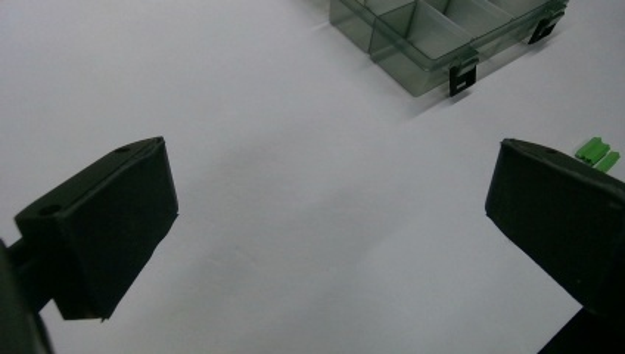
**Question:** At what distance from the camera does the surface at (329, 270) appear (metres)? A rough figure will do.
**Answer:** Approximately 0.19m

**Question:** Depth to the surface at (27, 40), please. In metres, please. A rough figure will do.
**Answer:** Approximately 0.29m

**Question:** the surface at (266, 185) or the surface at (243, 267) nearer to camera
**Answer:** The surface at (243, 267)

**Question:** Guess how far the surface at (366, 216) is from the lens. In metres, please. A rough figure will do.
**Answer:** Approximately 0.21m

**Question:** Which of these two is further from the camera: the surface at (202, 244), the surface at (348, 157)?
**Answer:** The surface at (348, 157)

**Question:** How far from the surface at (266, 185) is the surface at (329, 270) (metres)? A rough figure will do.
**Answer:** Approximately 0.07m

